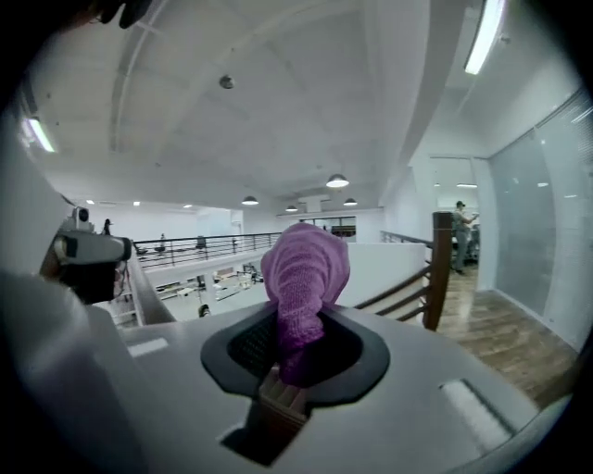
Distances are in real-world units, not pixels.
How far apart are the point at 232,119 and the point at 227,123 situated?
17.2 cm

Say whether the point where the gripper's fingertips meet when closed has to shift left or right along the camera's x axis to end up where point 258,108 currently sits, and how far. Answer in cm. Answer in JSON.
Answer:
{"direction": "left", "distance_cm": 85.2}

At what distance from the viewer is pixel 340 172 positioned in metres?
5.001

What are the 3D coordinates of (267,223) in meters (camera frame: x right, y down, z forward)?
(-1.837, -0.519, 7.601)

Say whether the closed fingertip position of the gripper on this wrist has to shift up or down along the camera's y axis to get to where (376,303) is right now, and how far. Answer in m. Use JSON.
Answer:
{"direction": "down", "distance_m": 0.664}

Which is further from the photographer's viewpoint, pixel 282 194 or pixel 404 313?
pixel 282 194

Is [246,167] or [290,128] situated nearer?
[290,128]

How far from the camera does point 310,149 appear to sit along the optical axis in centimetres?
367.5

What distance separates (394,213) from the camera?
148.13 inches

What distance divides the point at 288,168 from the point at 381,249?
14.608 feet

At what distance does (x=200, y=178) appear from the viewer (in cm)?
399.3

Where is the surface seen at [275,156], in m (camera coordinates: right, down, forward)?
(-0.776, -2.385, 4.021)

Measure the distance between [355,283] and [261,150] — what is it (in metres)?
4.098

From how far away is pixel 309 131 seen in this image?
2973 mm

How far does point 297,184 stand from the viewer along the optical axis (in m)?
6.186

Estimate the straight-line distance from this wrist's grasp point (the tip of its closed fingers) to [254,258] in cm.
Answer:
667.5

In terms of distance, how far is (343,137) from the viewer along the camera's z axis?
3090 millimetres

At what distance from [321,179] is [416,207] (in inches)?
169.59

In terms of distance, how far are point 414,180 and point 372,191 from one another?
4.461 meters

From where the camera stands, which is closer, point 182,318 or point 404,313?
point 404,313

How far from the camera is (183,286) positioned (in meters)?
6.186

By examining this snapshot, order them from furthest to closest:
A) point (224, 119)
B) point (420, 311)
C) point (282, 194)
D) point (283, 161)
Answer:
point (282, 194) > point (283, 161) > point (224, 119) > point (420, 311)

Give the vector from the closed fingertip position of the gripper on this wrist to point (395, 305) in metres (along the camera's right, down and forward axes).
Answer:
(0.950, 0.677, 1.033)

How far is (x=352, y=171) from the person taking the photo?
15.904 ft

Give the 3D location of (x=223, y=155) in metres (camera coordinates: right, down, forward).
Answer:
(-2.371, -2.384, 3.680)

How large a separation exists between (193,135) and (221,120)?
0.965 metres

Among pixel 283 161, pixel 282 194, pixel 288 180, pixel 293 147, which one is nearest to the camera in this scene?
pixel 293 147
